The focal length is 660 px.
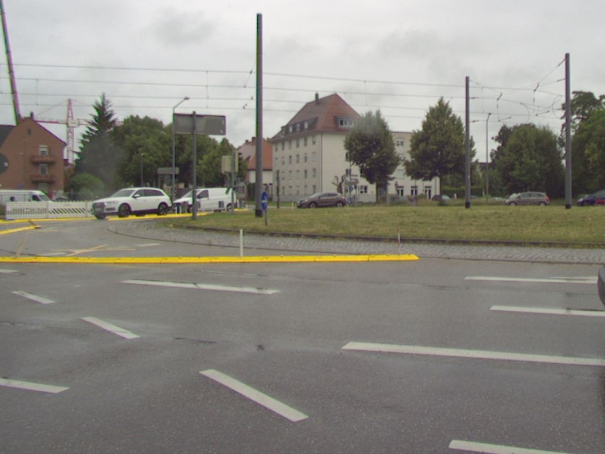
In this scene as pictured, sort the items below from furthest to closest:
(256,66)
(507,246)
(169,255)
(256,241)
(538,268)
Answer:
(256,66)
(256,241)
(169,255)
(507,246)
(538,268)

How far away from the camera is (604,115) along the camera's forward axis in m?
69.7

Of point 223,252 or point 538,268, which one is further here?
point 223,252

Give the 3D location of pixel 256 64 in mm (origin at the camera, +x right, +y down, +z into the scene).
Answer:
(-1914, -6737, 28150)

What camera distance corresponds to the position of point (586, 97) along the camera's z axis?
73.9 meters

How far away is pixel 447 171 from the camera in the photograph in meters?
75.7

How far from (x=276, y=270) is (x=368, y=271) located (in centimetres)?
150

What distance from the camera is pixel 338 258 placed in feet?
39.8

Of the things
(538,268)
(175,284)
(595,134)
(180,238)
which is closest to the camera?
(175,284)

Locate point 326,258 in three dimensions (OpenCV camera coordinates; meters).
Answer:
(0.47, 0.55, 12.18)

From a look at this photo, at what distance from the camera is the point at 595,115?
2761 inches

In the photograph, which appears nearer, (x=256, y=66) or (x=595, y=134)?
(x=256, y=66)

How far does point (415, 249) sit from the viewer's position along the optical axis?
41.7 ft

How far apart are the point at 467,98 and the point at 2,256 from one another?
33624 millimetres

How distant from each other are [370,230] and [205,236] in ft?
14.7

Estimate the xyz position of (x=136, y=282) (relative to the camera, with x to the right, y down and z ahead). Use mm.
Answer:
(-2473, 790, 10385)

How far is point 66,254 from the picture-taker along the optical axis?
15.2 metres

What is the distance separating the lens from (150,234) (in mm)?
19602

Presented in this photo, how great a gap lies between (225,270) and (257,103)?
58.8 feet

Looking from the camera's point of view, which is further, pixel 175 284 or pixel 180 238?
pixel 180 238

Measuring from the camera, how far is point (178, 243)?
55.1 ft

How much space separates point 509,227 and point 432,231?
2194 mm

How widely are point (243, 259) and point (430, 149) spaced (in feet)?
200
